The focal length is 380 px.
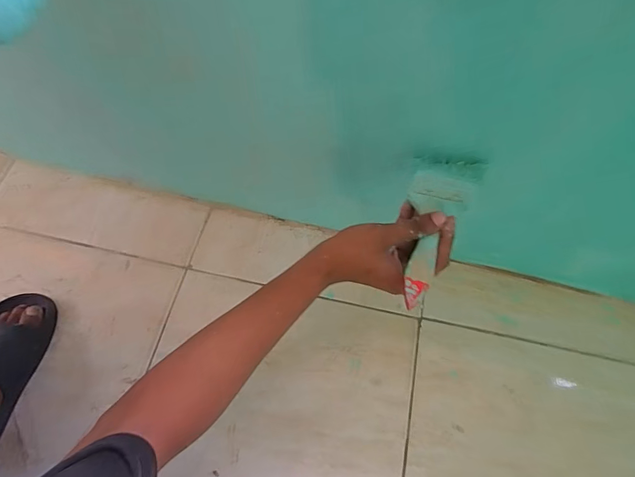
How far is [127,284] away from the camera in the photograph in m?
0.631

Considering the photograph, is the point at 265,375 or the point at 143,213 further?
the point at 143,213

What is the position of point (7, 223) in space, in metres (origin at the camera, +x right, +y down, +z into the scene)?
(-0.552, -0.027, 0.672)

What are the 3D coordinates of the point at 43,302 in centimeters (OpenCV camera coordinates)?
(-43.5, 10.2, 59.8)

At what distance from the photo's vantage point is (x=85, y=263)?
2.100 ft

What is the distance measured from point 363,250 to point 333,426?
31.5cm

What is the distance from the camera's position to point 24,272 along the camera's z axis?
0.632 meters

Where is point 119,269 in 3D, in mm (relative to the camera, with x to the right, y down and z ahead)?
(-336, 52, 640)

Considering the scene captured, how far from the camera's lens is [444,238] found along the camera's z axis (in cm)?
36.4

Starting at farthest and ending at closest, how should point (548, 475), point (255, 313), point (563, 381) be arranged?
point (563, 381) → point (548, 475) → point (255, 313)

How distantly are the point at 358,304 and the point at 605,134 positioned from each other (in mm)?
394

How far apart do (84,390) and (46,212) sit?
13.18 inches

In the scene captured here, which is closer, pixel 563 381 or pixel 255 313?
pixel 255 313

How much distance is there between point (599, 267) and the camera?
549 mm

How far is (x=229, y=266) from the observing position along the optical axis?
25.34 inches

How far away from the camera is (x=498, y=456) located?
0.526 m

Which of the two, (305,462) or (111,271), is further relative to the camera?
(111,271)

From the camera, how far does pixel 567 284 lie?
62.4 cm

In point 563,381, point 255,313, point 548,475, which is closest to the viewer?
point 255,313

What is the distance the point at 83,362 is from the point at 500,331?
0.651 metres

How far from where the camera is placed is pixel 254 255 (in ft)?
2.141

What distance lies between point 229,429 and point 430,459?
0.936ft

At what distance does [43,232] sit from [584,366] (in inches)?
36.15
